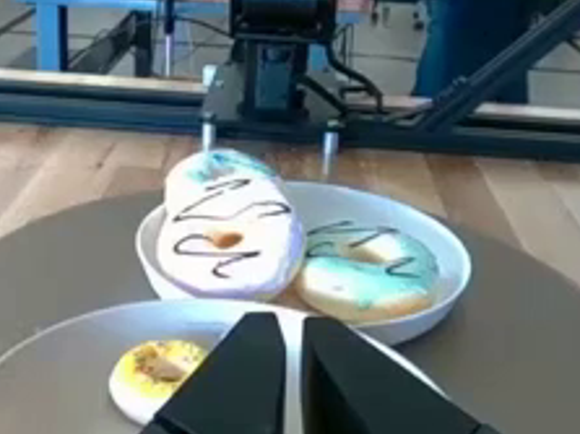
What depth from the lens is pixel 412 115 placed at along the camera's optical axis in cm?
81.1

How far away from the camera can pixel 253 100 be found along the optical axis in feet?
2.483

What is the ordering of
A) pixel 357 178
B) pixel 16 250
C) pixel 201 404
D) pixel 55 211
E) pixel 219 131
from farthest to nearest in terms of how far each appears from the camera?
pixel 219 131, pixel 357 178, pixel 55 211, pixel 16 250, pixel 201 404

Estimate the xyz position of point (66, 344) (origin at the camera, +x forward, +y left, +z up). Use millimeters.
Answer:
(373, 101, -57)

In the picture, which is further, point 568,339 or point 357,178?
point 357,178

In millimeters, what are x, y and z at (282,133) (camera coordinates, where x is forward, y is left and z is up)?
(775, 9, 76)

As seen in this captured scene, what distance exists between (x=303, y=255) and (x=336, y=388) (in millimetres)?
370

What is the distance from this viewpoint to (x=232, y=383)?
8.3cm

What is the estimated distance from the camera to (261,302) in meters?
0.445

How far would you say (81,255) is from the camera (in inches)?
20.39

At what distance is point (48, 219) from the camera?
0.564 meters

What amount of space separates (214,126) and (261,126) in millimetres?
43

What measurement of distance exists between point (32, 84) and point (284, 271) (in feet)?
1.624

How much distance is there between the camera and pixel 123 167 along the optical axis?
2.226 feet

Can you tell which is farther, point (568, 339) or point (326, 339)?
point (568, 339)

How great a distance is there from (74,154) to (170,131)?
0.379 ft

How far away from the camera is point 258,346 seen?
94 mm

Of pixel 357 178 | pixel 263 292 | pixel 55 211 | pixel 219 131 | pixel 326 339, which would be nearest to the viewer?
pixel 326 339

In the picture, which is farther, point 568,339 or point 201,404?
point 568,339

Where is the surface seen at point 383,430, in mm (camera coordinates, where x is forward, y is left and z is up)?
(76, -8, -19)

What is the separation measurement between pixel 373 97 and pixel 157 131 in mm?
220

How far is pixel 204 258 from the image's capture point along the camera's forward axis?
0.446 m
